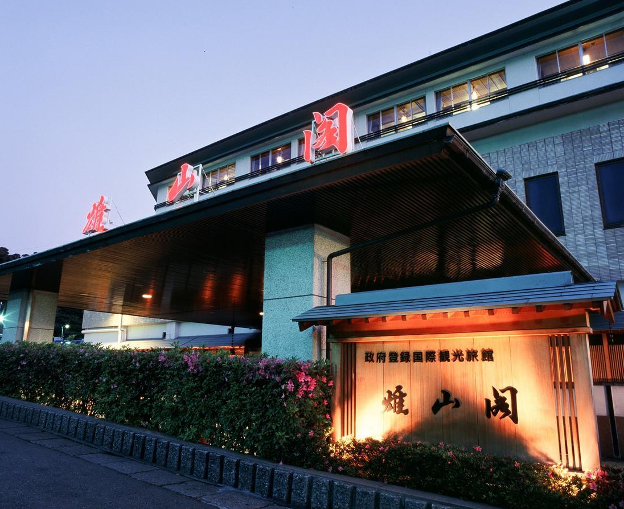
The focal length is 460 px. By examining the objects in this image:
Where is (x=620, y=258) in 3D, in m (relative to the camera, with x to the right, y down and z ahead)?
(9.08, 0.11, 13.66)

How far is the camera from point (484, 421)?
5990mm

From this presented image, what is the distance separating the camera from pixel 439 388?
6.45 m

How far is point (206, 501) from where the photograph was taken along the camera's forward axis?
17.4 feet

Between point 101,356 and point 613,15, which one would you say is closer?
point 101,356

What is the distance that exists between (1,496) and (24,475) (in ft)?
3.16

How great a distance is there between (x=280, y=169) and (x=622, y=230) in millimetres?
15337

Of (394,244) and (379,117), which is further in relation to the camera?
(379,117)

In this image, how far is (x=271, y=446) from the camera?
618 centimetres

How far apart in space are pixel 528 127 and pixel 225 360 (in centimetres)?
1410

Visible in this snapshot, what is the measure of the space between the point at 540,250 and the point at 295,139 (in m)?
16.0

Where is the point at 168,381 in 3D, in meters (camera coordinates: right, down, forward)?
(-2.47, 2.17, 7.97)

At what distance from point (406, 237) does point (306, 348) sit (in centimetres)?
315

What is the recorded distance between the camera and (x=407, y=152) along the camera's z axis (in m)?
6.06

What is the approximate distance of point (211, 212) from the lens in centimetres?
825

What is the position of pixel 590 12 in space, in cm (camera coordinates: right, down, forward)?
(935, -811, 1556)

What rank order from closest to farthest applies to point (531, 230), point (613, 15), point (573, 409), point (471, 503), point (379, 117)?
1. point (471, 503)
2. point (573, 409)
3. point (531, 230)
4. point (613, 15)
5. point (379, 117)

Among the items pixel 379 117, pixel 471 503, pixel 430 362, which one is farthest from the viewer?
pixel 379 117

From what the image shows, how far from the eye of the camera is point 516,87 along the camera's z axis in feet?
55.0

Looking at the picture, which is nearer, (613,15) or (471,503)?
(471,503)

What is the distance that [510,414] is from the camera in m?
5.82

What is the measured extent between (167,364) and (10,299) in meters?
11.3

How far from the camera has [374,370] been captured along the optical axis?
713 centimetres
